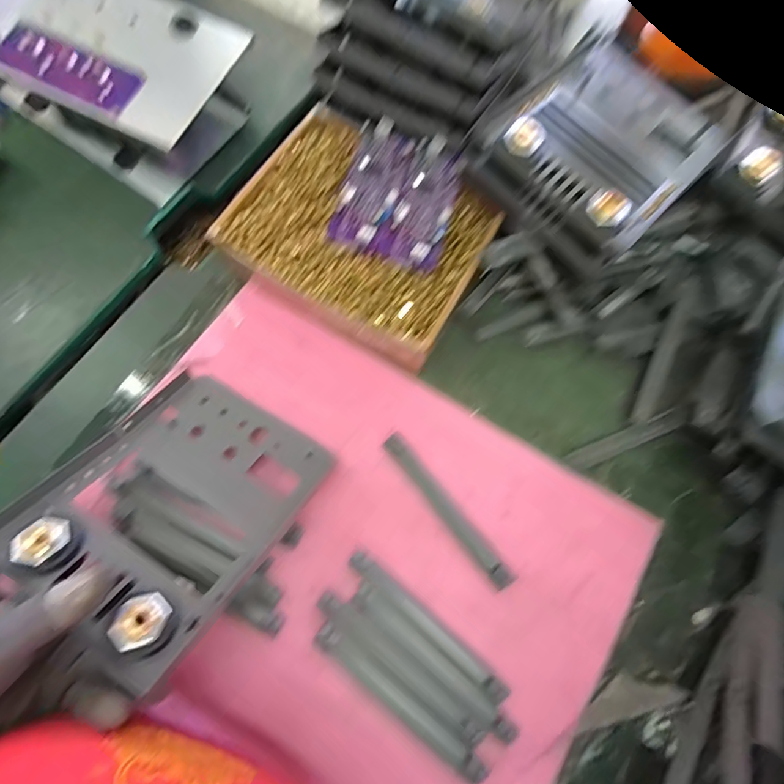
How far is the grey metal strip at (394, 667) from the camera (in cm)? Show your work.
Opposite edges: (320, 598), (483, 737)
Actual size ≈ 15.5 cm
Apparent size = √((483 - 320)² + (737 - 598)²) = 214 px
Focal length ≈ 450 px
Depth = focal length × actual size / apparent size = 450 × 15.5 / 214 = 32.6 cm
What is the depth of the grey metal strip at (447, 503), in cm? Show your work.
Opposite edges: (387, 438), (509, 585)
Actual size ≈ 15.6 cm
Apparent size = √((509 - 387)² + (585 - 438)²) = 191 px
Depth = focal length × actual size / apparent size = 450 × 15.6 / 191 = 36.8 cm
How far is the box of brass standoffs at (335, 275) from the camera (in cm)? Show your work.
Opposite edges: (254, 172), (462, 294)
Actual size ≈ 22.2 cm
Apparent size = √((462 - 254)² + (294 - 172)²) = 241 px
Depth = focal length × actual size / apparent size = 450 × 22.2 / 241 = 41.5 cm
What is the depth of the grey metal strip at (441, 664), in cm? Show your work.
Opposite edges: (360, 585), (517, 729)
Actual size ≈ 15.6 cm
Apparent size = √((517 - 360)² + (729 - 585)²) = 213 px
Depth = focal length × actual size / apparent size = 450 × 15.6 / 213 = 33.0 cm
